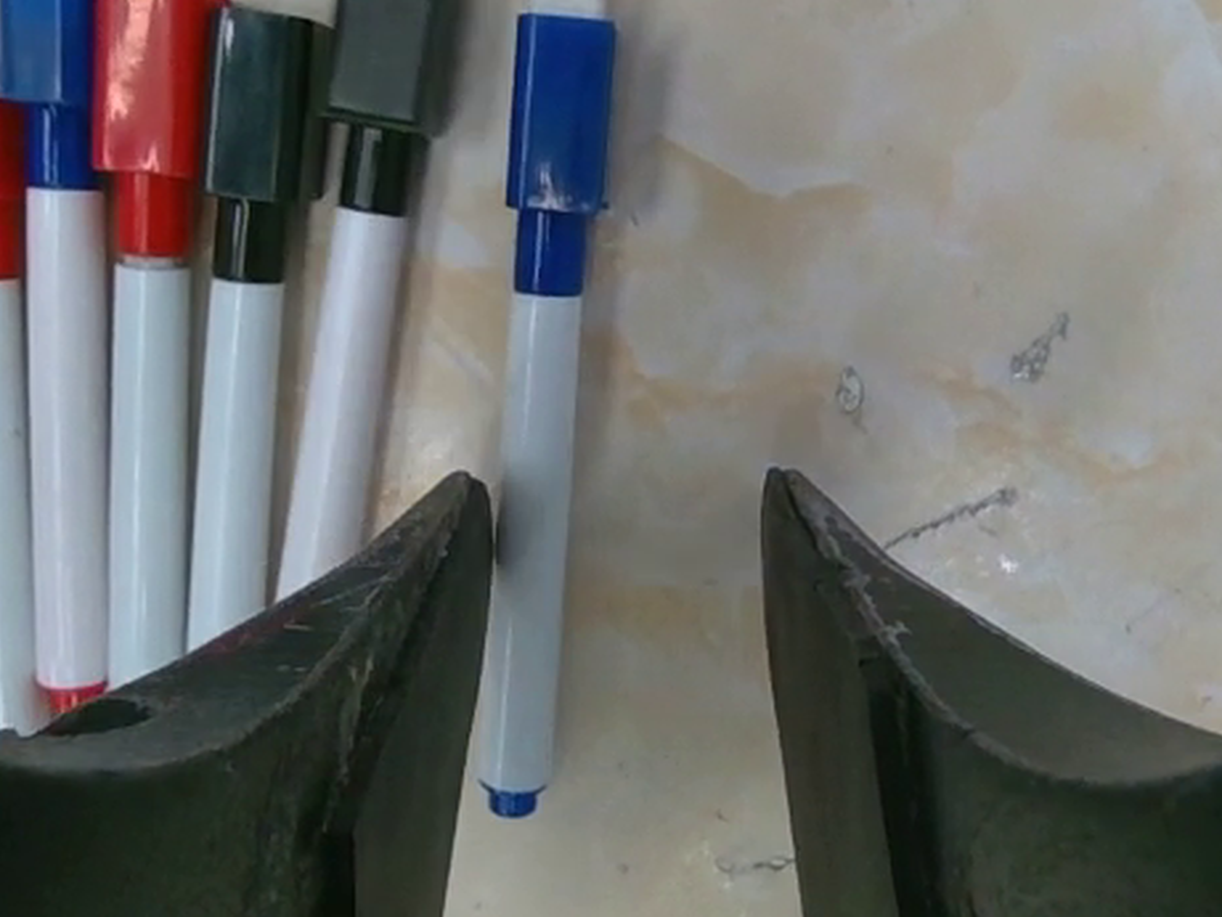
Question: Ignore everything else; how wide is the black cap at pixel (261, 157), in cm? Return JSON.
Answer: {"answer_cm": 1.4}

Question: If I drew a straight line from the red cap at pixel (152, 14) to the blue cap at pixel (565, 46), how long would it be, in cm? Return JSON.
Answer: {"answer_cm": 5.0}

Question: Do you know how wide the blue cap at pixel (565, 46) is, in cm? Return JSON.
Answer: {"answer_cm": 1.1}

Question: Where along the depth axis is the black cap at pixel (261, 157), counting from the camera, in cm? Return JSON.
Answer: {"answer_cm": 13.9}

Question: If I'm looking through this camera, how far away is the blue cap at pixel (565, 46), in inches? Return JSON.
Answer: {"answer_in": 5.4}

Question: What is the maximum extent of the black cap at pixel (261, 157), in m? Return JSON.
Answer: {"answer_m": 0.033}

